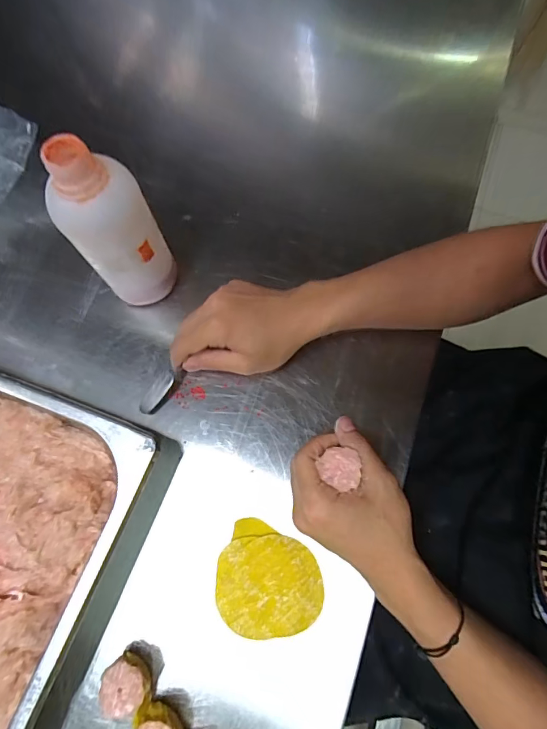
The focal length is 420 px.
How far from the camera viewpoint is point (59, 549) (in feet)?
1.101

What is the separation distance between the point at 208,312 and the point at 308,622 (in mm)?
285

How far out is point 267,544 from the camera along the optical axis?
37.6 centimetres

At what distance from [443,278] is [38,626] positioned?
1.464 ft

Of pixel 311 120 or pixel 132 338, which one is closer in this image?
pixel 132 338

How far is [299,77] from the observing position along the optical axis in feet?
7.305

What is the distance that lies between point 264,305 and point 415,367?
17.6cm

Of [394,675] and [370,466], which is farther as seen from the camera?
[394,675]

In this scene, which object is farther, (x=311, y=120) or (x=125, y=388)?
(x=311, y=120)

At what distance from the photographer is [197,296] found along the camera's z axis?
44.9 cm

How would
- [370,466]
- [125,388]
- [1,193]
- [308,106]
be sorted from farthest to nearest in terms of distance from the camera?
[308,106] → [1,193] → [125,388] → [370,466]

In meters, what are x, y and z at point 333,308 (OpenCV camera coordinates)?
(0.055, -0.051, 0.376)

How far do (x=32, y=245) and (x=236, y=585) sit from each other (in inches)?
16.74

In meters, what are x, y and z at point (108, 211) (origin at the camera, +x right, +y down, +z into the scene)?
(-0.136, -0.126, 0.342)

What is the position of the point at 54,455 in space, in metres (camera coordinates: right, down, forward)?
(-0.188, 0.078, 0.356)

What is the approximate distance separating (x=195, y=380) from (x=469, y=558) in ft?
1.000

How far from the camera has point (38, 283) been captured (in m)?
0.459

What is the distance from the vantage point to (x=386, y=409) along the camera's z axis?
417 mm

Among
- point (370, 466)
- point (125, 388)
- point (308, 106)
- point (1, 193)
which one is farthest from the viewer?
point (308, 106)

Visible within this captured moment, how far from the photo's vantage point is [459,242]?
387mm

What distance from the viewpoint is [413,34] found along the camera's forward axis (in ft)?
6.884

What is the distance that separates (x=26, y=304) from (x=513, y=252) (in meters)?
0.489

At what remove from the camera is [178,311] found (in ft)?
1.465
